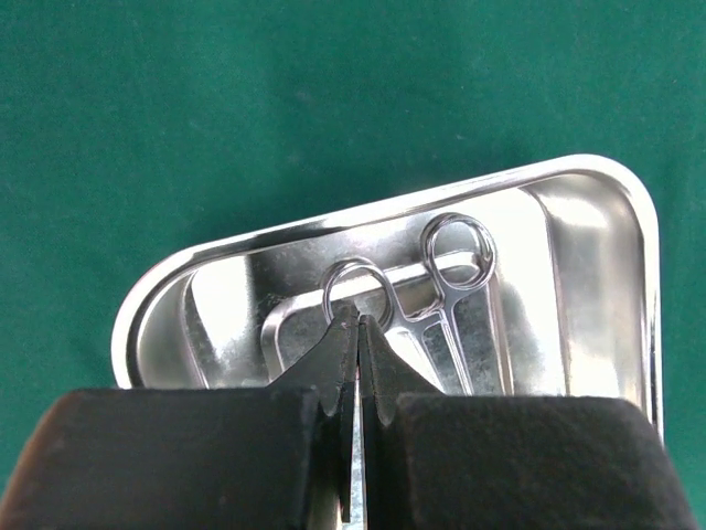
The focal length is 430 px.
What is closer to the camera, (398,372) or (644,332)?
(398,372)

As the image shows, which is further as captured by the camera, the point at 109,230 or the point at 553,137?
the point at 553,137

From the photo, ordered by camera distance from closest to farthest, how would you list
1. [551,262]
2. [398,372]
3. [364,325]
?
[398,372]
[364,325]
[551,262]

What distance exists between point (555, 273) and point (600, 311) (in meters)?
0.02

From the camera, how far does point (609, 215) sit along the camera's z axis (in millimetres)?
149

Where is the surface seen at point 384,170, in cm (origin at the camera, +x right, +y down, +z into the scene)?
(0.9, -3.5, 15.3)

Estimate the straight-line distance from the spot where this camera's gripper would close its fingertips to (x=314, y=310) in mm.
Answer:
18

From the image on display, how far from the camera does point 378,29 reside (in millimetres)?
142

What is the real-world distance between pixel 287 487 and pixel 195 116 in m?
0.13

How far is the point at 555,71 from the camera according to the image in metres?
0.16

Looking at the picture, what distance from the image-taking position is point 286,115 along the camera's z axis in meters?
0.14

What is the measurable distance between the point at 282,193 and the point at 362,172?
2.9cm

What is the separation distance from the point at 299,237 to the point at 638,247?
112 millimetres

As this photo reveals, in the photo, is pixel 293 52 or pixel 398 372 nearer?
pixel 398 372

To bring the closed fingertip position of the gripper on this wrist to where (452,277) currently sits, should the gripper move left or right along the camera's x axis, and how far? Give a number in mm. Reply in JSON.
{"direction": "right", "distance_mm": 37}

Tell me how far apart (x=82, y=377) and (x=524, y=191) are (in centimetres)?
17.2

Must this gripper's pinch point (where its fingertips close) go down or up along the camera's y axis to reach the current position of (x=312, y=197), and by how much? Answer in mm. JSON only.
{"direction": "up", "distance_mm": 43}

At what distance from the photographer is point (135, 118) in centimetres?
13.2

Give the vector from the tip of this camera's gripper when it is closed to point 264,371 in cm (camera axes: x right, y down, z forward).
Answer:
(-3.5, 1.9, 1.0)

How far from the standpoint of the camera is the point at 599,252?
0.523ft

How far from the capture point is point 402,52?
5.72 inches

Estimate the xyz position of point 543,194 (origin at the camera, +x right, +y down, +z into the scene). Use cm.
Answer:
(7.0, -2.8, 16.5)

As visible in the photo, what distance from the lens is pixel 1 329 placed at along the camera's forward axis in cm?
13.6

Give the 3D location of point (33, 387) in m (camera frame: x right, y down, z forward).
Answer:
(-0.109, 0.039, 0.142)

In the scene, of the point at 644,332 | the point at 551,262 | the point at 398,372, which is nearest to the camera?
the point at 398,372

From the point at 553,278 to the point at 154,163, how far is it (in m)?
0.15

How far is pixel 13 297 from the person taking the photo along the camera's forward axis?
0.444ft
